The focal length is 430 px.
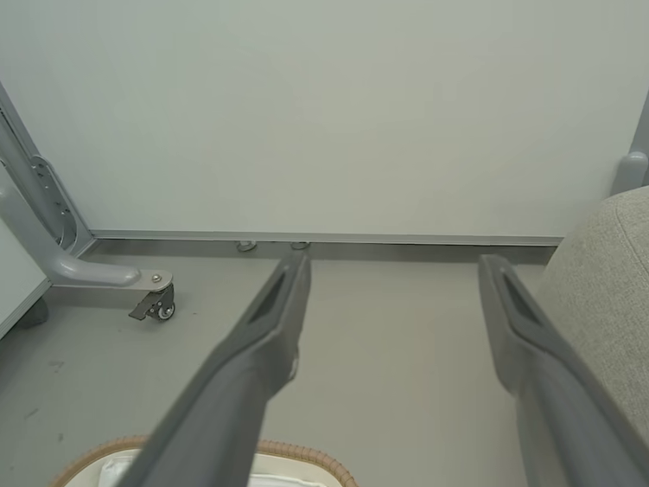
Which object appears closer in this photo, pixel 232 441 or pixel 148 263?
pixel 232 441

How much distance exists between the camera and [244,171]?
2.349 ft

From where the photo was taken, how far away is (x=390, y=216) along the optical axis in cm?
71.2

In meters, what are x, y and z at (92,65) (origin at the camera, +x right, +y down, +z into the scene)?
(-0.338, -0.262, 0.651)

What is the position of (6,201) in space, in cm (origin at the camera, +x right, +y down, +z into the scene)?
(-46.7, -6.3, 67.2)

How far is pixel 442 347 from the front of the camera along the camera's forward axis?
63.1 cm

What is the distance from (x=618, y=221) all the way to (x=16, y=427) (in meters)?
0.804

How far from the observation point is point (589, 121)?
543 millimetres

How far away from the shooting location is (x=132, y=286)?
29.24 inches

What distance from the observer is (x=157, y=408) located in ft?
2.073

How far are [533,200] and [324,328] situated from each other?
39.4 cm

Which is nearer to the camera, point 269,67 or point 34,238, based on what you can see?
point 269,67

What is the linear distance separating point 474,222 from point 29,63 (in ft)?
2.397

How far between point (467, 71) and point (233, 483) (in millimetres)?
580

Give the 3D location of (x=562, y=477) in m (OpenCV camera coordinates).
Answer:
(0.034, 0.034, 0.058)

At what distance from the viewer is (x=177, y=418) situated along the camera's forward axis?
7.0 centimetres

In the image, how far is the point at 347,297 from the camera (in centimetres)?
74.3

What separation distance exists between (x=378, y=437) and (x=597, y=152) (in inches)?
19.74

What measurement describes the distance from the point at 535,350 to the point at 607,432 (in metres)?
0.019

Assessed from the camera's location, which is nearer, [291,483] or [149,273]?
[291,483]

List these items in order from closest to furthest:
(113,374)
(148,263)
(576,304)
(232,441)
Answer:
(232,441), (576,304), (113,374), (148,263)

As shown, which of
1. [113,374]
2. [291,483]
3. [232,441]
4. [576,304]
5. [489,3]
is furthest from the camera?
[113,374]

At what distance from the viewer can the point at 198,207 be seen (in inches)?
30.91
